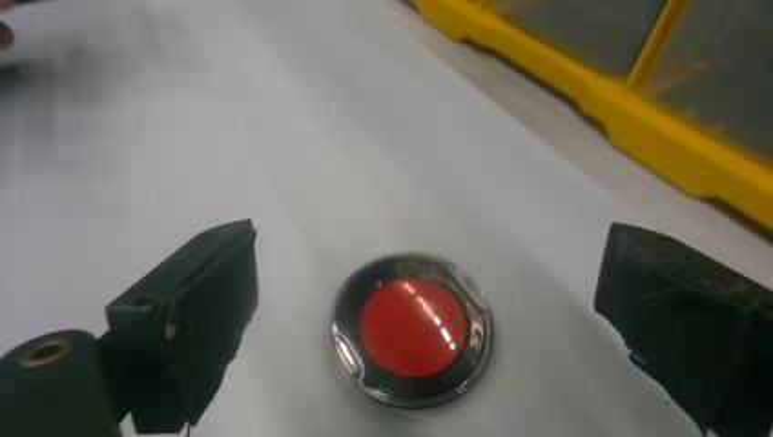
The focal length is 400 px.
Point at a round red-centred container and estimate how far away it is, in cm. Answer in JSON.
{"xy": [411, 315], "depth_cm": 15.3}
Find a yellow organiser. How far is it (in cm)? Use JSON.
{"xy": [659, 62], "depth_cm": 19.5}
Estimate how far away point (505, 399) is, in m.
0.14
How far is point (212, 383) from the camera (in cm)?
7.3
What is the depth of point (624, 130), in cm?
21.3
